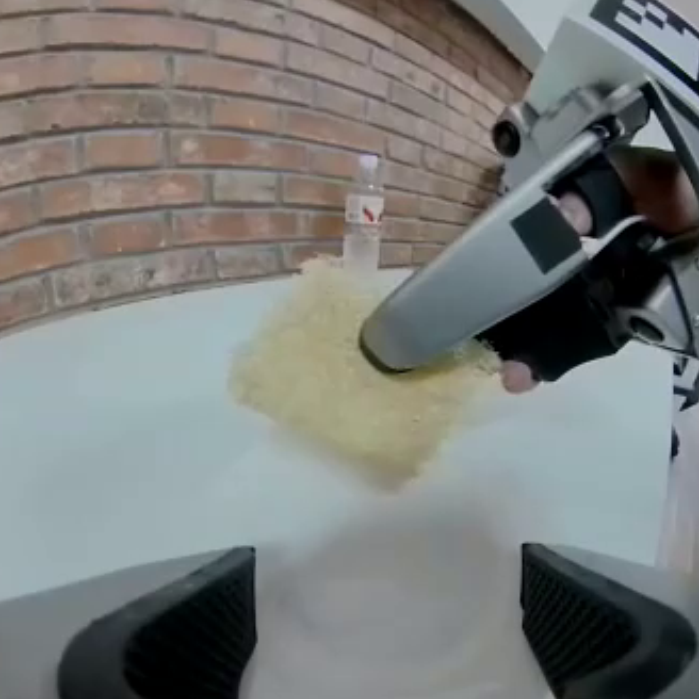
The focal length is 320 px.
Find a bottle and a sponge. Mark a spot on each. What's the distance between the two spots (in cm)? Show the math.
Bottle: pixel (367, 197), depth ≈ 53.8 cm
Sponge: pixel (301, 371), depth ≈ 12.5 cm
Offset across the image ≈ 35.6 cm
Depth offset = 53.8 - 12.5 = 41.3 cm
Distance = √(offset across the image² + depth offset²) = √(35.6² + 41.3²) = 54.5 cm
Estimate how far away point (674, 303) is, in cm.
11.5
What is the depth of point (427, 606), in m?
0.11
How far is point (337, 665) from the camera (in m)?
0.08
